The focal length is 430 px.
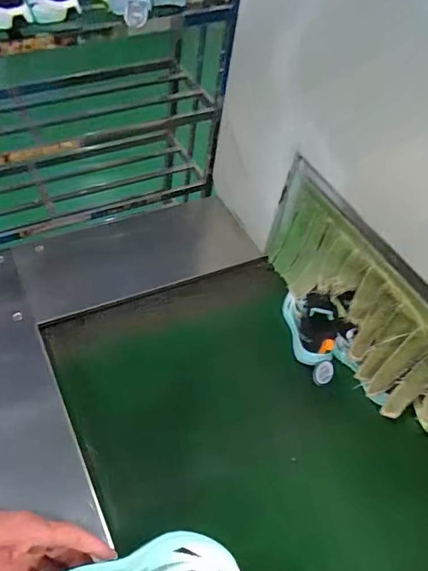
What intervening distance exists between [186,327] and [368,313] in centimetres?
36.2

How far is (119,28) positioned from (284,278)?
0.625 meters

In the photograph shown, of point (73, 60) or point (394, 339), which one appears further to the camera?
point (73, 60)

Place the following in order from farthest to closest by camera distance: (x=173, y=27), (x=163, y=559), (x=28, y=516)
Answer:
(x=173, y=27)
(x=163, y=559)
(x=28, y=516)

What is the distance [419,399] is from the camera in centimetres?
73.6

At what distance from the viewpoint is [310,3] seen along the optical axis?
2.969 ft

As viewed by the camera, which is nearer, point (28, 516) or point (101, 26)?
point (28, 516)

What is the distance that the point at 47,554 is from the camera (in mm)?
334

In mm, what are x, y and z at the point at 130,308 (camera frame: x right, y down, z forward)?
(-184, 55, 917)

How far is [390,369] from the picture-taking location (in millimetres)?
767

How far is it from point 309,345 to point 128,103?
0.872 m

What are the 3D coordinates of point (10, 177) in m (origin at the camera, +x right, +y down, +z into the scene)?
(-0.627, -0.321, 1.309)

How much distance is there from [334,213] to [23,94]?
2.898ft

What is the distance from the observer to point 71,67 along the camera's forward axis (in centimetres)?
109.6

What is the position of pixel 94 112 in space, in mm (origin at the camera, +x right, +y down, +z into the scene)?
(-327, -447, 1195)

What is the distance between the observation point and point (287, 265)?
0.985 m

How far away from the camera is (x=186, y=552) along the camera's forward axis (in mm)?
374

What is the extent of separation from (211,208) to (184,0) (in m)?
0.423

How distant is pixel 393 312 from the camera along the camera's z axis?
740mm

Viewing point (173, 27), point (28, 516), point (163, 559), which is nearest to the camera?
point (28, 516)

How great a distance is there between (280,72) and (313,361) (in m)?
0.641

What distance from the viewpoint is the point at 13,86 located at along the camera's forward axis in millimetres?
1159

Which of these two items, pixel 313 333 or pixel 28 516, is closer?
pixel 28 516
